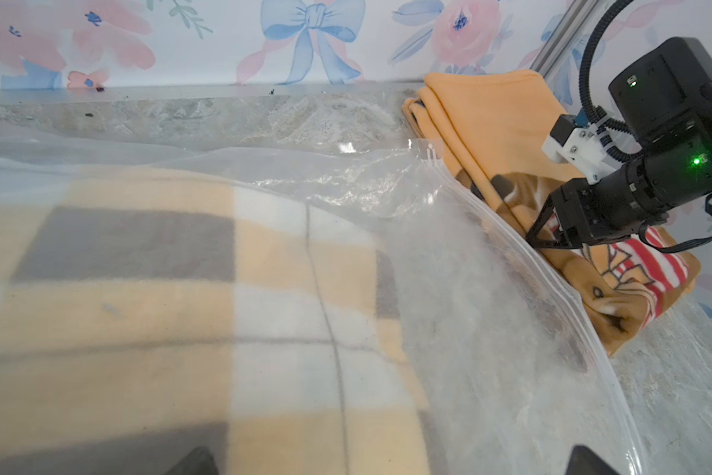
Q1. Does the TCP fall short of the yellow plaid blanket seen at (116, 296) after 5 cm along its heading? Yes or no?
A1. yes

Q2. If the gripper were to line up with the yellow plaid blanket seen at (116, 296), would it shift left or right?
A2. Left.

